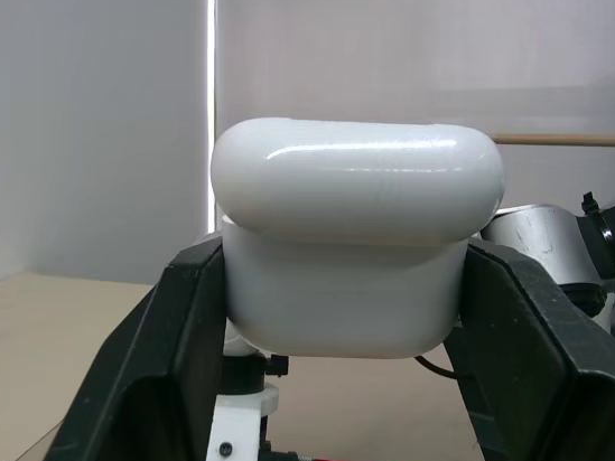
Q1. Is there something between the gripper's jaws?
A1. Yes, there is.

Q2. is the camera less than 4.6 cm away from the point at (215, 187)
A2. no

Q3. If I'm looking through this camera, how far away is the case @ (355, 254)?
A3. ~8.4 cm

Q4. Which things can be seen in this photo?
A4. Glossy white rounded object, dark gripper jaws, robotic equipment, black cable, pale surface, grey walls

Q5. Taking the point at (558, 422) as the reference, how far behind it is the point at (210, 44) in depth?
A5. ~111.5 cm

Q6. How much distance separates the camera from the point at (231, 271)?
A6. ~8.8 cm

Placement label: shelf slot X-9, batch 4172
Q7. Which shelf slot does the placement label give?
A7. The label gives shelf slot X-9.

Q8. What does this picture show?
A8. A glossy white rounded object is held between two dark gripper jaws, with robotic equipment and plain pale walls behind it.

